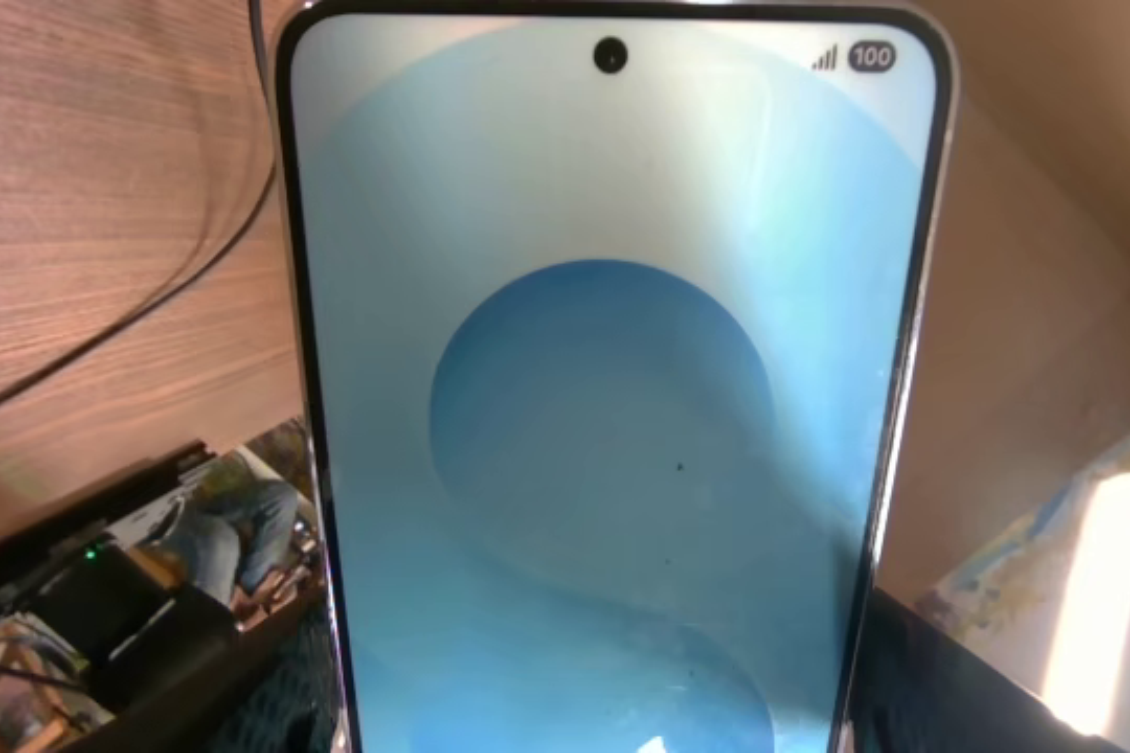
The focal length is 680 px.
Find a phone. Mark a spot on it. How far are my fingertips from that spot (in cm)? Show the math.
Where the fingertips would meet: at (593, 618), depth ~ 9.5 cm
Phone: at (614, 185), depth ~ 7.6 cm
Ahead = object depth - fingertip depth = 7.6 - 9.5 = -1.9 cm
Right of the fingertips ~ 0.3 cm
Down from the fingertips ~ -5.5 cm
Straight-line distance = sqrt(ahead**2 + right**2 + down**2) = sqrt((-1.9)**2 + 0.3**2 + (-5.5)**2) = 5.8 cm
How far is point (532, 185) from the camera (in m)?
0.076
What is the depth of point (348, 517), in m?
0.085
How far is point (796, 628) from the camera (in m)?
0.091
